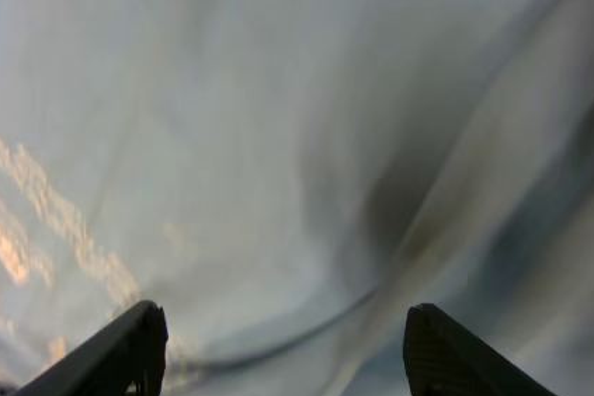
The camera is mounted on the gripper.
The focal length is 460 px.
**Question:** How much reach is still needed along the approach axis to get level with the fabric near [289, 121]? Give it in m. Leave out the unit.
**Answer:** 0.061

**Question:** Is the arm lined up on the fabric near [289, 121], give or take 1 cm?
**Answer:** Nope.

